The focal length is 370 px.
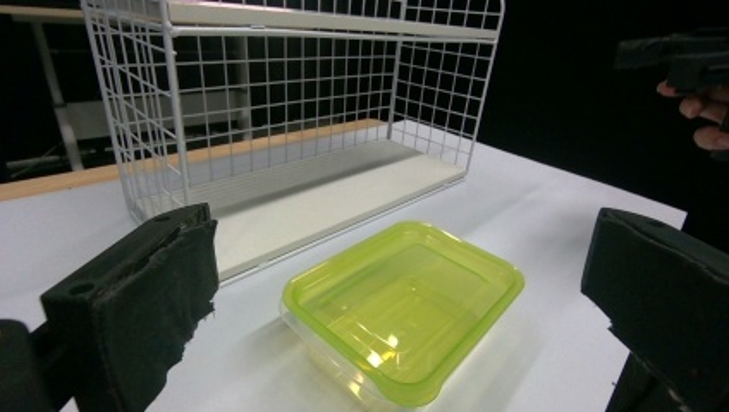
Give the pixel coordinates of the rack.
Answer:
(284,119)

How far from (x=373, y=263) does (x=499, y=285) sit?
0.10 m

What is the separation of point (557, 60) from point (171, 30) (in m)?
0.81

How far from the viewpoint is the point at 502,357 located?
0.26 meters

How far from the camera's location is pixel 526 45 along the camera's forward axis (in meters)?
0.81

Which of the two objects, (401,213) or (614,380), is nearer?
(614,380)

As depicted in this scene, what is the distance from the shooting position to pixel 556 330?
0.29 metres

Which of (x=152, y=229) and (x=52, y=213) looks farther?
(x=52, y=213)

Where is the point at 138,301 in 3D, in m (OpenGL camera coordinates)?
(-0.038, -0.016, -0.062)

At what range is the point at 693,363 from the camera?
0.06 m

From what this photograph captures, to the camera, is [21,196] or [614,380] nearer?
[614,380]

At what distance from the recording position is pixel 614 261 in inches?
3.06

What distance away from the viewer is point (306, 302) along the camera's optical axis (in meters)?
0.26

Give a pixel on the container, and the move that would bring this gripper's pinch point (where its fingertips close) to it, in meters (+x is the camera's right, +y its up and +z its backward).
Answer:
[401, 306], offset (0.020, -0.072, -0.184)

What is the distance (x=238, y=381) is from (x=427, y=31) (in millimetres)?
344

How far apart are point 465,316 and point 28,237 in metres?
0.38

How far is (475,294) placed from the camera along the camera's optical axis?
0.32 meters

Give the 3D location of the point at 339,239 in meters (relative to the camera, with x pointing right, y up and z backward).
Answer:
(-0.025, -0.033, -0.376)

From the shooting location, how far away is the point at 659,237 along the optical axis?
6.9 centimetres
